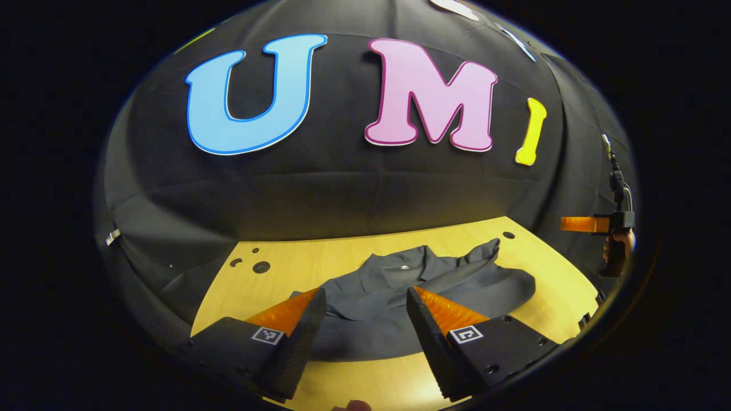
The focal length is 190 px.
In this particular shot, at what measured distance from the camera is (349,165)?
0.383m

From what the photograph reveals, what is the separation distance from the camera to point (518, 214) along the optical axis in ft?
1.982

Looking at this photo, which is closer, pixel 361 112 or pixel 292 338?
pixel 292 338

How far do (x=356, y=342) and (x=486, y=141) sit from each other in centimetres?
60.7

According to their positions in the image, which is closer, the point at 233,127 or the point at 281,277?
the point at 233,127

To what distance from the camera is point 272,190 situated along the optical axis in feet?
1.274

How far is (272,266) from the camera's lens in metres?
0.427

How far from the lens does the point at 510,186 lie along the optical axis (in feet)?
1.675

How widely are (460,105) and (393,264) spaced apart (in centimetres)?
47.4

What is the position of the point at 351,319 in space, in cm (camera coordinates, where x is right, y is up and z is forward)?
(-2.5, -23.6, 29.3)

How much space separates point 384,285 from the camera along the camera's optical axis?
374 millimetres

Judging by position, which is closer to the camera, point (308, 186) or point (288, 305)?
point (288, 305)

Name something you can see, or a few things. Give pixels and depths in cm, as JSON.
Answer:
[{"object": "tiny pale tag", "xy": [404, 266], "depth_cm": 43.1}, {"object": "garment", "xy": [400, 297], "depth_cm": 34.2}]

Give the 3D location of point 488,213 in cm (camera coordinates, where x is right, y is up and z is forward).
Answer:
(46.4, -1.3, 57.7)

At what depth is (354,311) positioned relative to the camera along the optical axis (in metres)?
0.313

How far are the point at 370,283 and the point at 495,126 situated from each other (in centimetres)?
57.3

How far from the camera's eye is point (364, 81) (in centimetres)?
27.7

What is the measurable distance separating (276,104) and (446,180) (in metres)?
0.449
